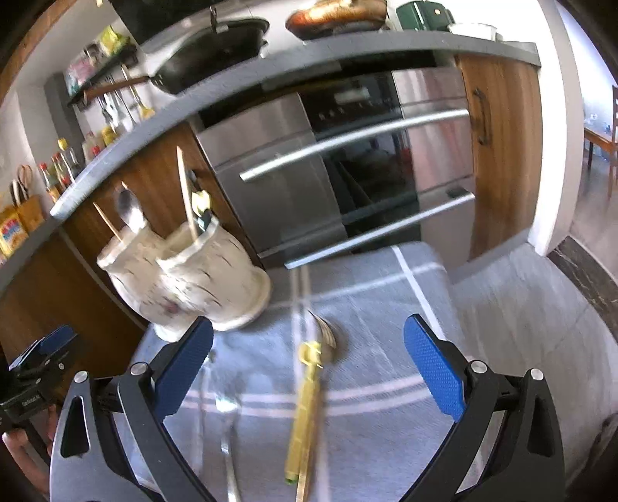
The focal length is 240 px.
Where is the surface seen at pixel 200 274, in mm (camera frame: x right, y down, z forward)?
(-99, 20, 207)

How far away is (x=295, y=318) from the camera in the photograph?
0.253 meters

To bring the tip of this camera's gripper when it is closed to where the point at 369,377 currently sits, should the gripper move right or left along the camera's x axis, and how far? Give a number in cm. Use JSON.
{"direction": "right", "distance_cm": 5.2}

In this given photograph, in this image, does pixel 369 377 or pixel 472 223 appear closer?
pixel 369 377

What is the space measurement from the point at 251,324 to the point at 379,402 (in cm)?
16.9

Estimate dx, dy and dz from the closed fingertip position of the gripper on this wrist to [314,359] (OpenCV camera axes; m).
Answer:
(0.006, 0.060, 0.071)

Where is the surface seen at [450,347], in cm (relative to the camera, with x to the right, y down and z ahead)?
(5.7, 3.8, 7.6)

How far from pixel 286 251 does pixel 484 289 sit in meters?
0.720

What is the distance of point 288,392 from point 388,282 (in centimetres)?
15.3

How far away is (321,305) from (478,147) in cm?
56.8

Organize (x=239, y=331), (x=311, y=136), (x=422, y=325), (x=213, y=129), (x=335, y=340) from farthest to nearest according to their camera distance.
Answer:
(x=311, y=136) → (x=213, y=129) → (x=239, y=331) → (x=335, y=340) → (x=422, y=325)

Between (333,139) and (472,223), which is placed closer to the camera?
(333,139)

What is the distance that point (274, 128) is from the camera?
383mm

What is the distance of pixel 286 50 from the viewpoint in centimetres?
28.0

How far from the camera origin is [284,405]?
0.178 meters

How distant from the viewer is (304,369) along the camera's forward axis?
0.662 feet

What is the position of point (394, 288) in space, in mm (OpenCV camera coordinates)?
(93, 37, 236)

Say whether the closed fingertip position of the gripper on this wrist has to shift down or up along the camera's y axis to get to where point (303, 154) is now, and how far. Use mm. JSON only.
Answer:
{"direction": "up", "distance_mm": 204}

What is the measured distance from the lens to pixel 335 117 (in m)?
0.386

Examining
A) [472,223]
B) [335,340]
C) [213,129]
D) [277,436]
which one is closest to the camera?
[277,436]

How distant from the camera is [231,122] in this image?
1.187 ft

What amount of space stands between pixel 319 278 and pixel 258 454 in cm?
20.8

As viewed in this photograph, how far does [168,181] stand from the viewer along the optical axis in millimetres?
397

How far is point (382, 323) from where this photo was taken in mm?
211

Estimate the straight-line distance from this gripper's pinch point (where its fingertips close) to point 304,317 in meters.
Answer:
0.126

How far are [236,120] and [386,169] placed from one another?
31.2cm
